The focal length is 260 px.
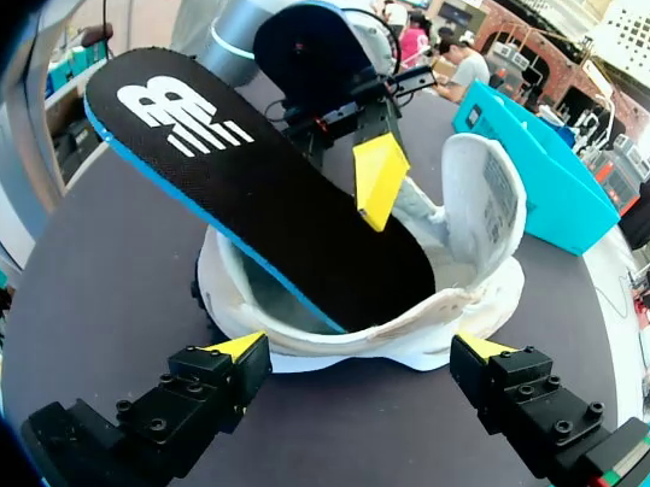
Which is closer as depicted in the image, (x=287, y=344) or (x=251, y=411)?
(x=287, y=344)

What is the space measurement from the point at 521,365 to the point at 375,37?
0.27 metres

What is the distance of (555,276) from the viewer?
0.956ft

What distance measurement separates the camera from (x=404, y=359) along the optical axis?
0.573ft

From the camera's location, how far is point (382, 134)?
0.384 ft

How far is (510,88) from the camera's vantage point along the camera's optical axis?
334.3cm

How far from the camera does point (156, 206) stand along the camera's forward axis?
24.2cm

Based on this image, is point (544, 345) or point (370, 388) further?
point (544, 345)

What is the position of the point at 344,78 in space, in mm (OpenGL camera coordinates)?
(9, 111, -145)

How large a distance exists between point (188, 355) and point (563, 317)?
445 millimetres

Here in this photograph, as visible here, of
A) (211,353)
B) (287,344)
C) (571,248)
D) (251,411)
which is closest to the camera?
(211,353)

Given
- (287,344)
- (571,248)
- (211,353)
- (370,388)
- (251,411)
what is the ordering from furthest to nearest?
1. (571,248)
2. (370,388)
3. (251,411)
4. (287,344)
5. (211,353)

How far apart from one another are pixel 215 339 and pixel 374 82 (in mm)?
216

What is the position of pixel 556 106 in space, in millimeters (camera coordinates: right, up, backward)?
(5696, 3604, -3684)

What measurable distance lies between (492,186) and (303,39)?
0.14 m

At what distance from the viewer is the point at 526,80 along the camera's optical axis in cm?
389.4

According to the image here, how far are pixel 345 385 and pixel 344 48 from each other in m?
0.24

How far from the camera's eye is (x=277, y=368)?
0.17 meters

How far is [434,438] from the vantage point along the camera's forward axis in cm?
15.2

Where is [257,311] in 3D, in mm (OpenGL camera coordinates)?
(-32, -31, -111)

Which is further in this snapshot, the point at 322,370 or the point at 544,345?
the point at 544,345

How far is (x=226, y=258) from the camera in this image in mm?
106

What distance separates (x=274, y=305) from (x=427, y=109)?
0.66 meters
